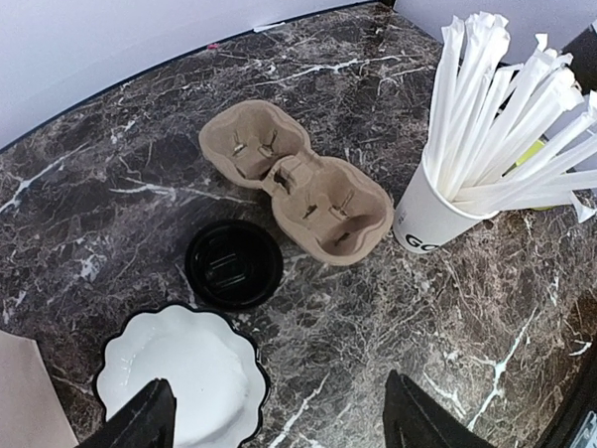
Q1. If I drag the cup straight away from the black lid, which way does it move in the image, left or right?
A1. right

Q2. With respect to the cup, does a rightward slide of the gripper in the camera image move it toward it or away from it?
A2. toward it

